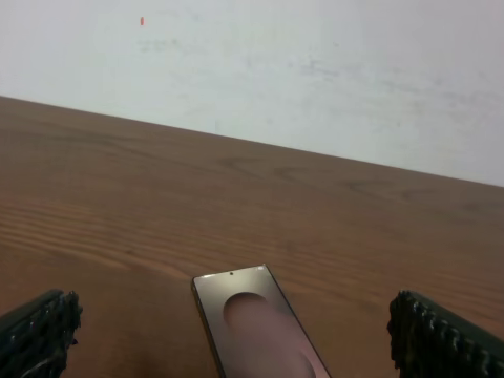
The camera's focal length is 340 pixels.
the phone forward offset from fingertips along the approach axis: 12cm.
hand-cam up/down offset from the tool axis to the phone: 16cm down.
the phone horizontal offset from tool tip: 2cm right.
